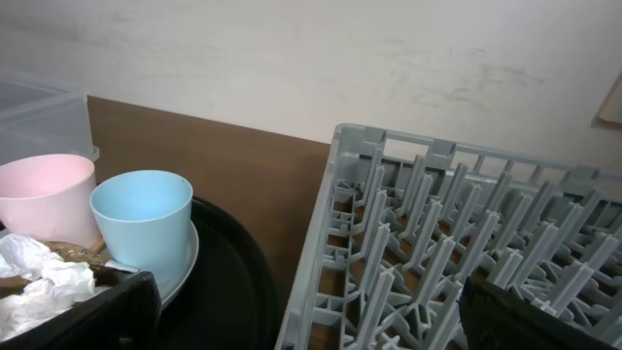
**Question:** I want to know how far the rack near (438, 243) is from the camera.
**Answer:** 28.1cm

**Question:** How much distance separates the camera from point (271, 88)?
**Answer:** 61.2cm

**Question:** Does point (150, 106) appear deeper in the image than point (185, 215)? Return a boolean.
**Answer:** true

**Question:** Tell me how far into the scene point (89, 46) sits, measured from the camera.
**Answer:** 66.0cm

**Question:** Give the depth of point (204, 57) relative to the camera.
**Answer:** 61.4cm

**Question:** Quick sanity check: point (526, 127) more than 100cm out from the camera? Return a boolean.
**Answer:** false

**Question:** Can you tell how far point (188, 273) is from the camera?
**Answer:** 27.3cm

